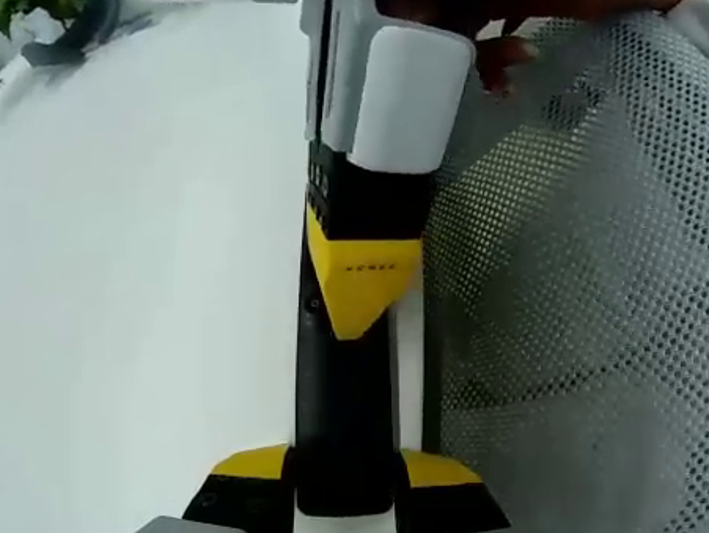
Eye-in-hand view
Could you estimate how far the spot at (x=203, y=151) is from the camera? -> 0.194m
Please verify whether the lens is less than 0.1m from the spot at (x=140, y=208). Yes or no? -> No
